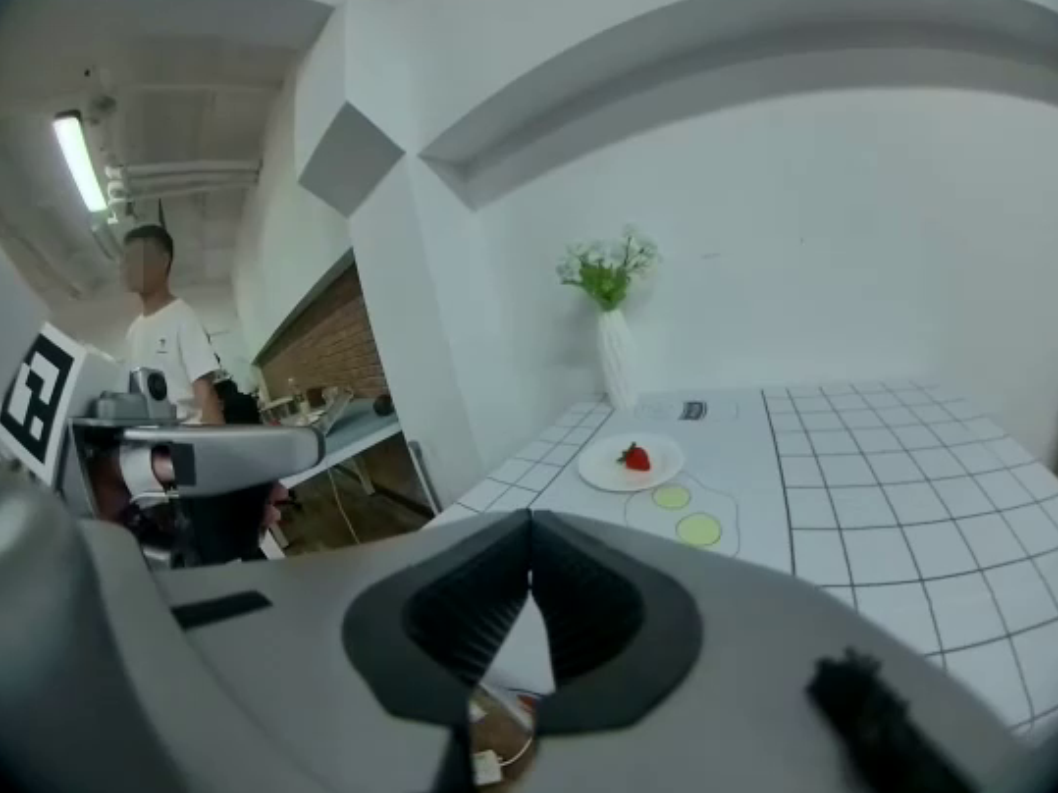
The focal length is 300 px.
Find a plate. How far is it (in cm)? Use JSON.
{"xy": [601, 474], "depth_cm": 39.5}
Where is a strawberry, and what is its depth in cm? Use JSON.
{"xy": [634, 456], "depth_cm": 38.7}
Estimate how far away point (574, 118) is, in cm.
58.0
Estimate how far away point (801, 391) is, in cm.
46.0
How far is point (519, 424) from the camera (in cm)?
89.5
